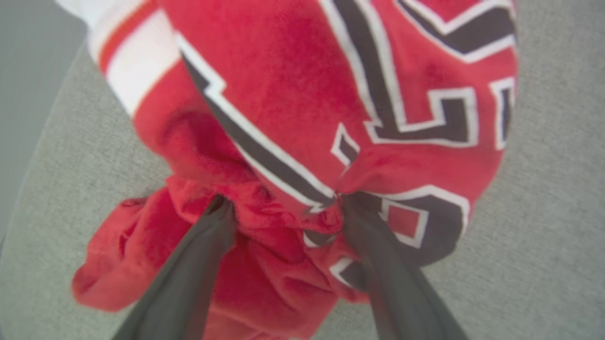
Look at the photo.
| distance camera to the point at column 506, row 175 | 11 cm. |
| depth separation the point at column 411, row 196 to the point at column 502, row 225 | 4 cm. |
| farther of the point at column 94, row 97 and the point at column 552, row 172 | The point at column 94, row 97. |
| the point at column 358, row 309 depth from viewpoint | 11 cm. |
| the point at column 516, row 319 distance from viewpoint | 11 cm. |
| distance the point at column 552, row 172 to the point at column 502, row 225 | 4 cm. |
